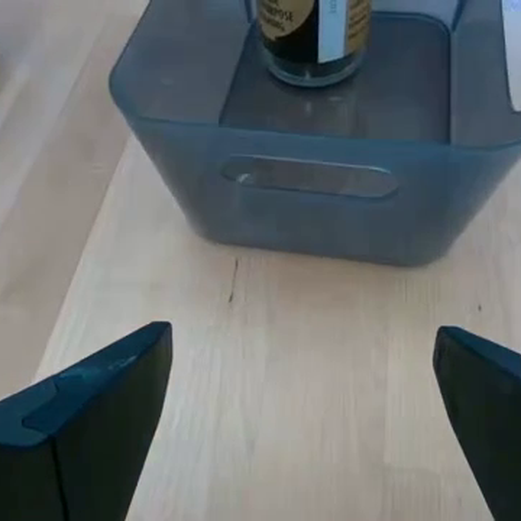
what's the in-plane offset to the green-lidded jar @ (x=313, y=29) from the tool tip's line
(Unit: cm) A rough figure will do.
=> right: 2 centimeters, up: 8 centimeters
How much reach is still needed along the approach axis to get level with the green-lidded jar @ (x=313, y=29), in cm? A rough figure will do.
=> about 15 centimeters
